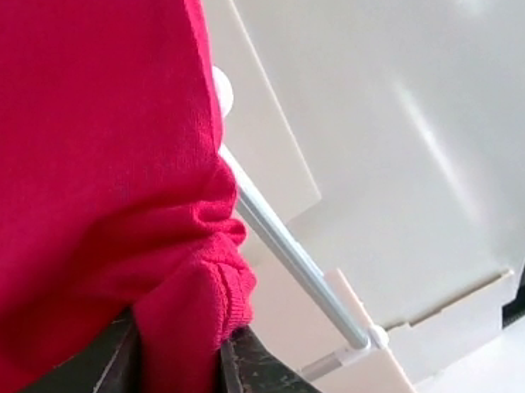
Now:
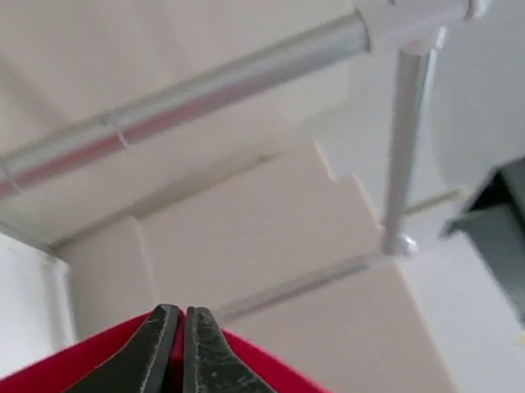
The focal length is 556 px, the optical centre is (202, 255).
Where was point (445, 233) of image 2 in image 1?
[503, 319]
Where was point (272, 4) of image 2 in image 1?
hidden
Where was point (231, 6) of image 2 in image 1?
hidden
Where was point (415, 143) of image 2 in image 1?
[278, 234]
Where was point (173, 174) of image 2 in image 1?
hidden
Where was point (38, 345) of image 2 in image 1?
out of view
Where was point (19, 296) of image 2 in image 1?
out of view
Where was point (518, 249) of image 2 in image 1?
out of view
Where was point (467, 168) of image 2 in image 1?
[499, 247]
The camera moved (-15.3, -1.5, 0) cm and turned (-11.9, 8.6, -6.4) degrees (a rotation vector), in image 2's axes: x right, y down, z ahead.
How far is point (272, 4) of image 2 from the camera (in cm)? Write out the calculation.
In image 1: hidden, so can't triangulate
Estimated depth ≈ 61.9 cm
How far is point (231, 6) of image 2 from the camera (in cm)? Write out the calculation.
In image 1: hidden, so can't triangulate
Estimated depth ≈ 59.6 cm
